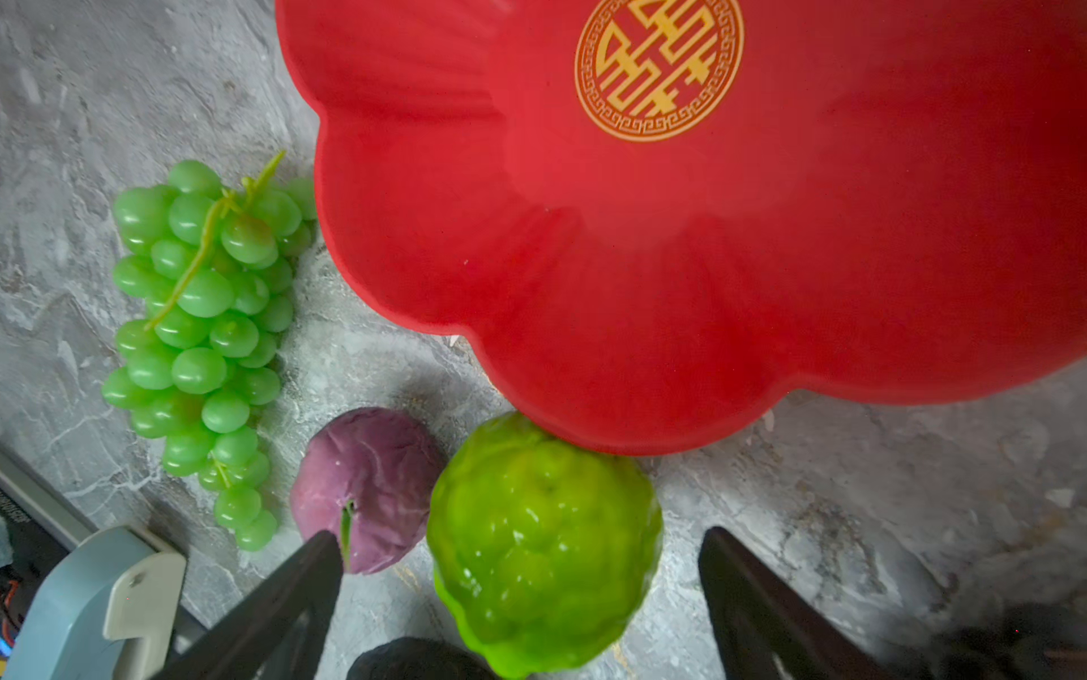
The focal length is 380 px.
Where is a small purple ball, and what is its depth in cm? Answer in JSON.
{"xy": [371, 463], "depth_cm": 13.7}
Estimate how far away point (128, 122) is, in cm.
23.8
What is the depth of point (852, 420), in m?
0.13
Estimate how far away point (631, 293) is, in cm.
13.0
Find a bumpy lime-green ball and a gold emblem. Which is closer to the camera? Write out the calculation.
Bumpy lime-green ball: at (545, 525), depth ≈ 9.2 cm
Gold emblem: at (658, 50), depth ≈ 14.3 cm
Comparison: 9.2 < 14.3
Answer: bumpy lime-green ball
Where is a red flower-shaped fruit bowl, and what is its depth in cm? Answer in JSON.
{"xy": [707, 206], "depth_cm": 13.9}
